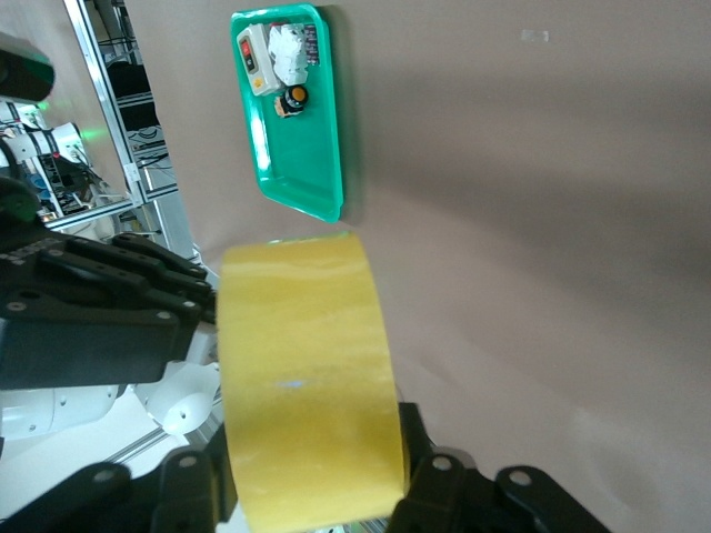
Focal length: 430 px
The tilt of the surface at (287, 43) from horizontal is 8°.
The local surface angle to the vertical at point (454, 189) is 90°.
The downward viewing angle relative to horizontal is 34°.
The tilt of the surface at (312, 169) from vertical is 89°.
